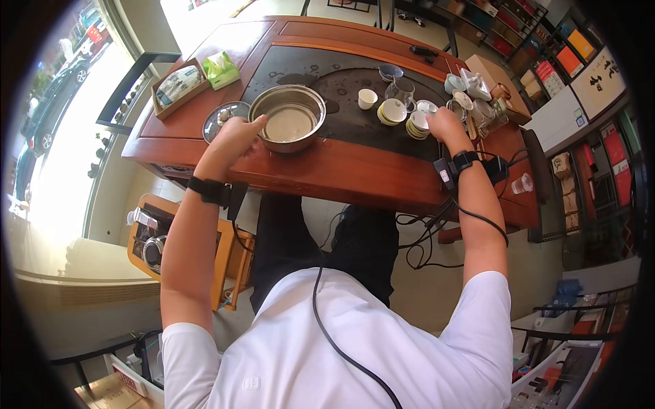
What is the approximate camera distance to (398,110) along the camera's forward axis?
1.646ft

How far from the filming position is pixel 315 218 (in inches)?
46.89

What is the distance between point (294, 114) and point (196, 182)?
11.26 inches

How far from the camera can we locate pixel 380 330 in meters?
0.251

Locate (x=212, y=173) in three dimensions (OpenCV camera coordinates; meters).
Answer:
(-0.183, -0.048, 0.296)

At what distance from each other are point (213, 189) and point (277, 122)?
0.785 feet

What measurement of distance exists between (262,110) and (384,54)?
561 mm

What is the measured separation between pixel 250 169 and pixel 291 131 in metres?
0.155

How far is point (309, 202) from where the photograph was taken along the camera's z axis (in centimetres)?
120.3

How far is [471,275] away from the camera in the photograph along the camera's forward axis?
281 millimetres

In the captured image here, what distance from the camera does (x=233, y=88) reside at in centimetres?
53.4

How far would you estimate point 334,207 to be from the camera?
4.156 feet

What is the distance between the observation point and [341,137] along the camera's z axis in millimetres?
516

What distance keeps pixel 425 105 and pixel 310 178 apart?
40.8 centimetres

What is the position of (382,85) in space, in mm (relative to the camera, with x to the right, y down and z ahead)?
(182, -396, 607)

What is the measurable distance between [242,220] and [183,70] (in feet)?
2.558

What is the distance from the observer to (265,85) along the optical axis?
1.794 feet

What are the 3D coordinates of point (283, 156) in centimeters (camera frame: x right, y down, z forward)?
(-10.9, -11.9, 50.5)
